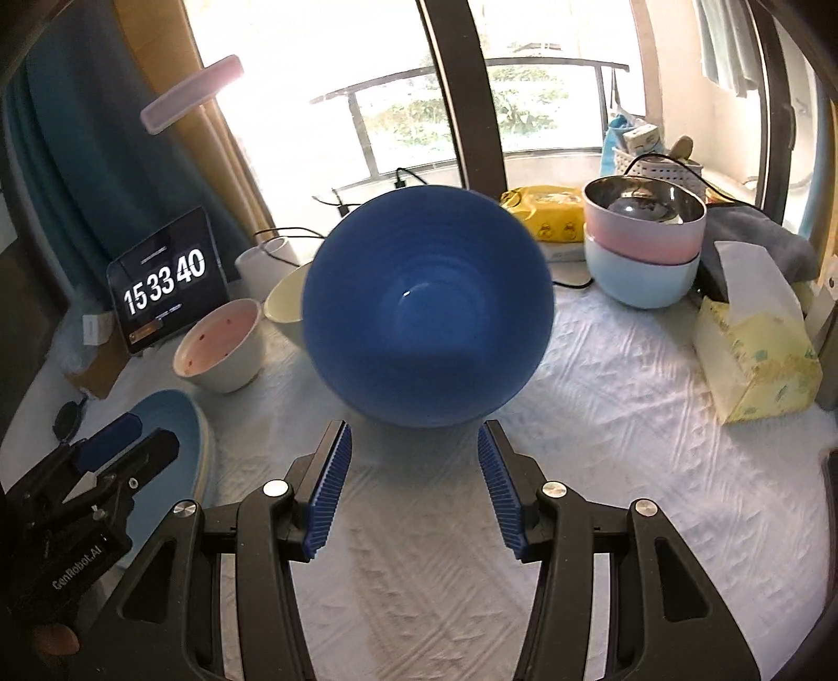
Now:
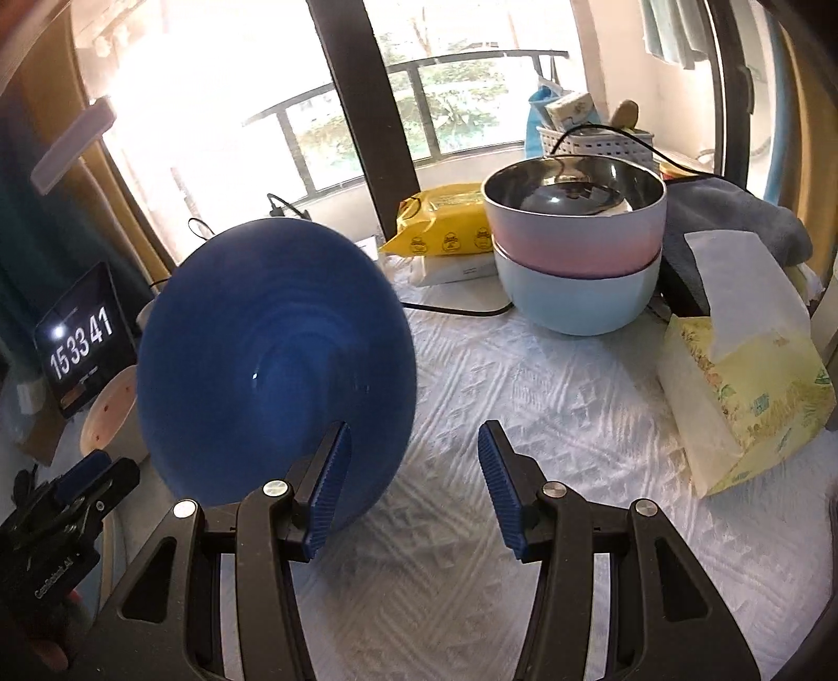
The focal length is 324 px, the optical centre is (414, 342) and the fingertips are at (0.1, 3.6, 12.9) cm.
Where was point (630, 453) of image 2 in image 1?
[674, 388]
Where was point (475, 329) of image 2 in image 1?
[564, 296]
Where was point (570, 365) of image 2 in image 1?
[632, 328]
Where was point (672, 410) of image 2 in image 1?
[702, 366]
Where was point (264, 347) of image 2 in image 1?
[403, 287]
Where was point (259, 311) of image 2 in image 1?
[404, 259]
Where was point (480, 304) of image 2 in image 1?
[566, 280]
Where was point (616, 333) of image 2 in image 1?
[665, 310]
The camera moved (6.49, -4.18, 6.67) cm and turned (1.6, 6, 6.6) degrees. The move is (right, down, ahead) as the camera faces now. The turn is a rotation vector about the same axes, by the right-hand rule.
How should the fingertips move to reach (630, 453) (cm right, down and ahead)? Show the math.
In image 1: (674, 388)
Lens distortion: too large to triangulate
Depth ≈ 14.1 cm
Right of the camera ≈ 11.9 cm
Down from the camera ≈ 6.1 cm
Offset = (right, down, depth) - fingertips = (11.9, 6.1, 14.1) - (0.1, 3.6, 12.9) = (11.8, 2.5, 1.2) cm
Would the fingertips close on that exact spot? no
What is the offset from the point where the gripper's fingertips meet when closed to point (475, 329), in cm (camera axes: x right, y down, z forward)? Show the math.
In image 1: (564, 296)
Lens distortion: too large to triangulate
Depth ≈ 24.7 cm
Right of the camera = (x - centre x) · depth / focal length = (475 - 414) · 24.7 / 324 = 4.7 cm
Down from the camera = (y - centre y) · depth / focal length = (329 - 342) · 24.7 / 324 = -1.0 cm
Offset = (right, down, depth) - fingertips = (4.7, -1.0, 24.7) - (0.1, 3.6, 12.9) = (4.6, -4.6, 11.8) cm
Would the fingertips close on that exact spot? no
